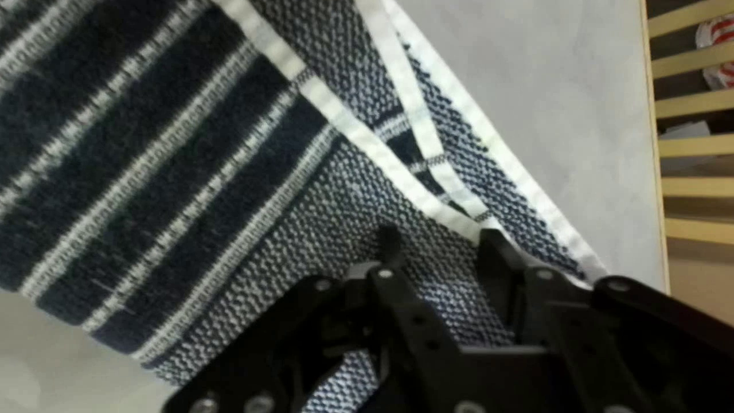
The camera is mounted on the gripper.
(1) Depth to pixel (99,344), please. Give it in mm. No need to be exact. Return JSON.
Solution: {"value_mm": 157}
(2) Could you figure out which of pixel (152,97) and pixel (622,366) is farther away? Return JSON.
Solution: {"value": "pixel (152,97)"}
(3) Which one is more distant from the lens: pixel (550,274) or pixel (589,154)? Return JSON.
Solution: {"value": "pixel (589,154)"}
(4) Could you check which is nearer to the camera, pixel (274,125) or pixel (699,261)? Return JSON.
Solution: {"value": "pixel (274,125)"}
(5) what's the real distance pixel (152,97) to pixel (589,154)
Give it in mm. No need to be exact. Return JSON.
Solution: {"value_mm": 248}
